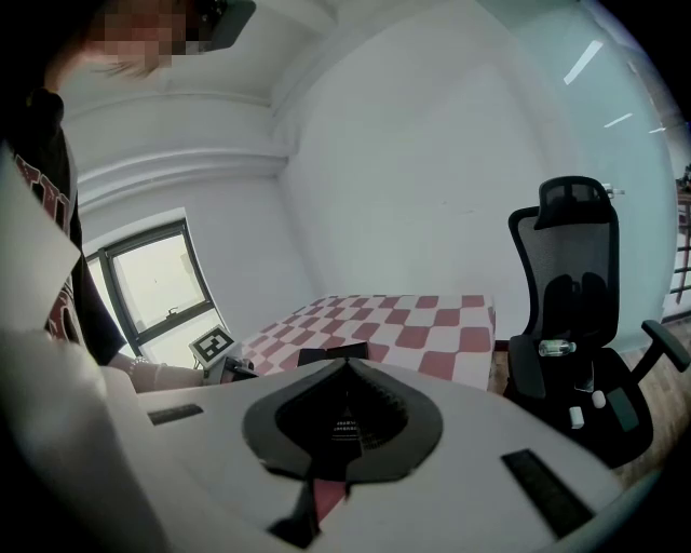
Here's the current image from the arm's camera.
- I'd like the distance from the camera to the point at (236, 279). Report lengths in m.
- 1.446 m.
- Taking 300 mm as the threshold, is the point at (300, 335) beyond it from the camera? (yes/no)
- Yes.
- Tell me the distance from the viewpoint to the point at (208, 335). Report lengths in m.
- 0.208 m.
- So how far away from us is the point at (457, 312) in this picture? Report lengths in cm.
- 38.8 cm.
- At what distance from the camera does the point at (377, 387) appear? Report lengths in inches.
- 2.8 in.
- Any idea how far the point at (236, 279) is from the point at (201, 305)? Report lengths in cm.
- 56.2 cm.
